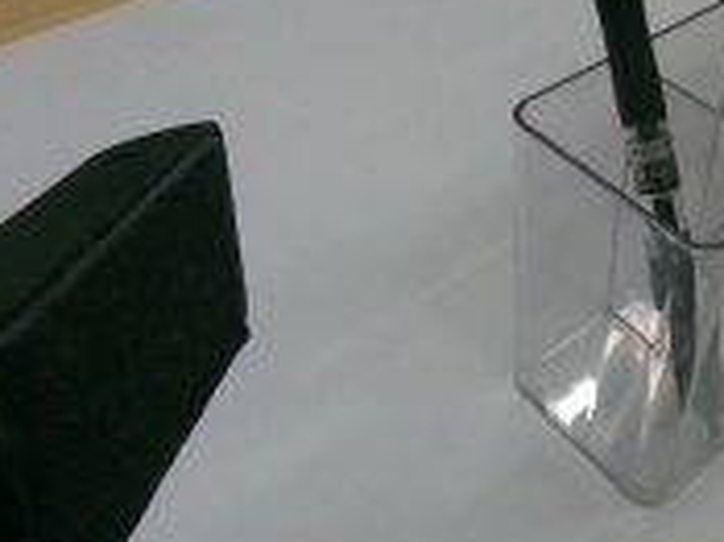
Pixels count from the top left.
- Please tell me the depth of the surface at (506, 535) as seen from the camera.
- 0.238 m.
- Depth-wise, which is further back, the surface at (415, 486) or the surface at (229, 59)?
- The surface at (229, 59) sits farther back.
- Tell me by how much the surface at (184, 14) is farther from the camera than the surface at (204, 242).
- Roughly 0.339 m farther from the camera.
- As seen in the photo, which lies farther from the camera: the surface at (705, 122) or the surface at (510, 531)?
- It's the surface at (510, 531).
